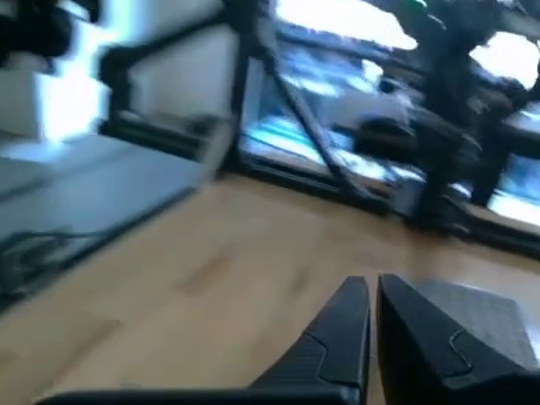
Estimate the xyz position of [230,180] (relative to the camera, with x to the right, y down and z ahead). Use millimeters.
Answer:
(-67, -38, 798)

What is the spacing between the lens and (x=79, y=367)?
377 mm

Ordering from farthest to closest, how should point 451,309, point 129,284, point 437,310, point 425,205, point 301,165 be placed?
point 301,165, point 425,205, point 129,284, point 451,309, point 437,310

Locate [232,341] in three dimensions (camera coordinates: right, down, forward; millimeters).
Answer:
(-34, 131, 425)

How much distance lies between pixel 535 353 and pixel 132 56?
777 mm

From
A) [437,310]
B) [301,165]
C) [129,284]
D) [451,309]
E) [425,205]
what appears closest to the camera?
[437,310]

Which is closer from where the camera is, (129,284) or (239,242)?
(129,284)

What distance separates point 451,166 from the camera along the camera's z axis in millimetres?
672

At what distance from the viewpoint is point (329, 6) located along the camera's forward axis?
10.448ft

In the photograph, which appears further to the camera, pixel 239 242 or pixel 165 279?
pixel 239 242

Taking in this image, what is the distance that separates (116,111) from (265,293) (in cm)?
55.1

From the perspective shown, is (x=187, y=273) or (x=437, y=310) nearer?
(x=437, y=310)

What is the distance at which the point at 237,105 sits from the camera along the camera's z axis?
2.536 ft

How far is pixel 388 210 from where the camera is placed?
756mm

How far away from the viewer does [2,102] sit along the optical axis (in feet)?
9.607

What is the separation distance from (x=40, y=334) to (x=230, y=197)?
1.218 ft

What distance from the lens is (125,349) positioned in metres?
0.402

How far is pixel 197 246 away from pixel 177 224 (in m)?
0.062

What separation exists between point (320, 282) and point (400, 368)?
473 millimetres

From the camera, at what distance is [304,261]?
0.580 meters

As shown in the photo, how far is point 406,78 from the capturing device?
566 mm

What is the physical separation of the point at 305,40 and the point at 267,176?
2.784 m

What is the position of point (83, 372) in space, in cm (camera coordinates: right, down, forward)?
(-14.9, 13.7, 37.3)
